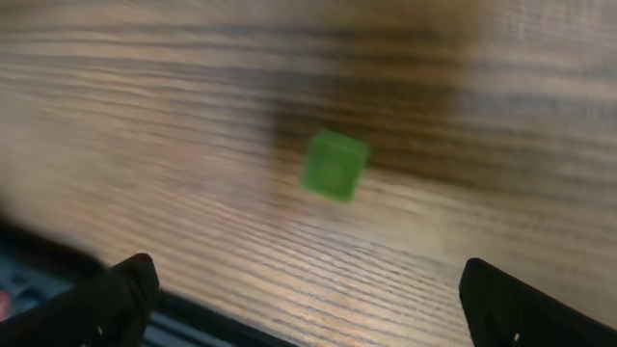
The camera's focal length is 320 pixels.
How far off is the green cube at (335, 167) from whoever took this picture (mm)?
144 millimeters
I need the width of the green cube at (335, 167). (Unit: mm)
26 millimeters
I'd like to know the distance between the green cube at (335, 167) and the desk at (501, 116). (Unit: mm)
81 millimeters
